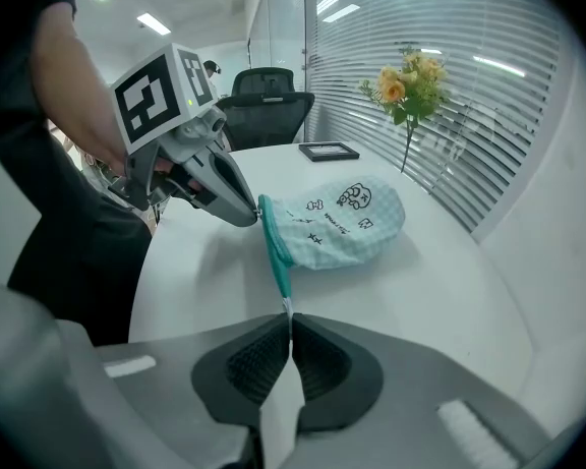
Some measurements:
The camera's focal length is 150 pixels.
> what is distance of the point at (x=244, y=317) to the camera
Close to 5.9 in.
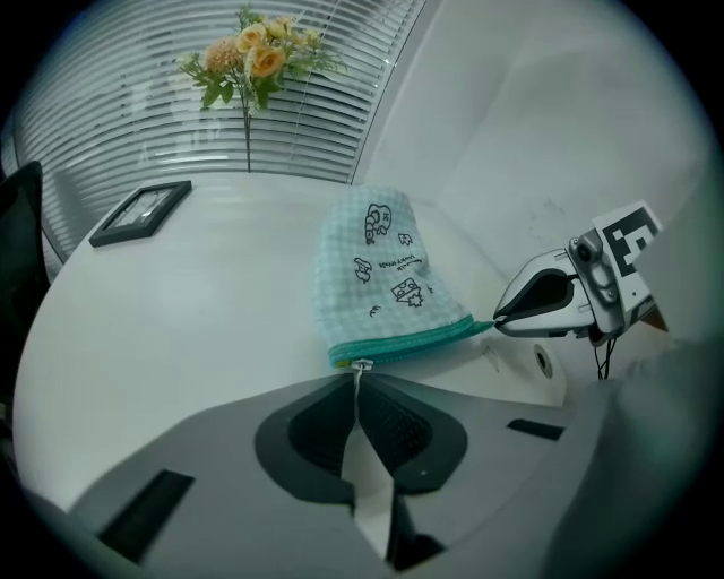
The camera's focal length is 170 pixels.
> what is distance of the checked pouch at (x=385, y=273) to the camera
Close to 6.2 in.
